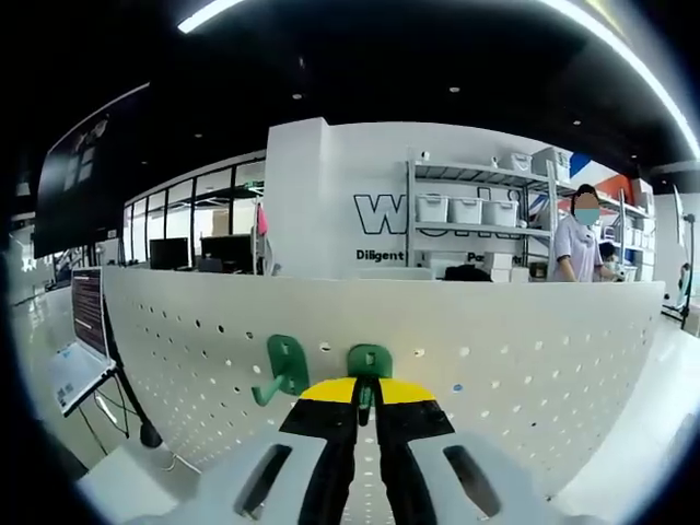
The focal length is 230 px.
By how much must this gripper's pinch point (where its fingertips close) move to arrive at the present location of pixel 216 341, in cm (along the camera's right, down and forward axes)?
(-11.6, -0.4, 0.6)

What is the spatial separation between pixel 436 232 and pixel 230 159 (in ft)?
11.697

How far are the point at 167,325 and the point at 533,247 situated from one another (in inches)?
121.04

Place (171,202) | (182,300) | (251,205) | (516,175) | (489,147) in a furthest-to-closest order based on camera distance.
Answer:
(171,202)
(251,205)
(489,147)
(516,175)
(182,300)

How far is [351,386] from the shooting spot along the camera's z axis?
3.67 inches

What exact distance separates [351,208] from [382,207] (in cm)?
35.0

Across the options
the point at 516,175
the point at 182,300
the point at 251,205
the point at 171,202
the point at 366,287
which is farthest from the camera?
the point at 171,202

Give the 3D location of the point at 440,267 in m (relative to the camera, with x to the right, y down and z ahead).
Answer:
(0.804, -0.017, 2.341)

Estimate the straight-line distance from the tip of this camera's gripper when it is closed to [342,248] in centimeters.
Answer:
257.2

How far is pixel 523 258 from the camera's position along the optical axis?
230.7cm

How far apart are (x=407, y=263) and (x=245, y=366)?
7.249ft

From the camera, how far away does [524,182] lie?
1956 millimetres

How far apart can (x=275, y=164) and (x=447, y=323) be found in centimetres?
288.9

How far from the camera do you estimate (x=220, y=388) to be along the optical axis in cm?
14.3

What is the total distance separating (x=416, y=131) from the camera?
234.8 centimetres

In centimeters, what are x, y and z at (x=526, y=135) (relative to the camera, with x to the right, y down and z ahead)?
(213.8, -175.9, 209.1)

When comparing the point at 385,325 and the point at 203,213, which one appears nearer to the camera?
the point at 385,325

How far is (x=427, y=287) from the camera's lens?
109 millimetres

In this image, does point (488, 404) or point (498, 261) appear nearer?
point (488, 404)

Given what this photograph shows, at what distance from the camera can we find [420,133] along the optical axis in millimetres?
2346

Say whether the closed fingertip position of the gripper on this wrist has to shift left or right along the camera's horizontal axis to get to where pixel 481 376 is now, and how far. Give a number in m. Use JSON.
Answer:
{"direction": "right", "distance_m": 0.058}

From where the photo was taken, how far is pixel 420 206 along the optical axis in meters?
1.908

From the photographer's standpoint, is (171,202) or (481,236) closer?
(481,236)

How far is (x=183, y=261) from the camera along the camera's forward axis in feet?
6.816

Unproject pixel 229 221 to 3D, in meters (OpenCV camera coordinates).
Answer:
(-2.254, -0.799, 3.363)

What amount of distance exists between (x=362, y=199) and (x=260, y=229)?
1204 millimetres

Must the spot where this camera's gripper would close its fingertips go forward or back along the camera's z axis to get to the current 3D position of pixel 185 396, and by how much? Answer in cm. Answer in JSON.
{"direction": "forward", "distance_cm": 3.0}
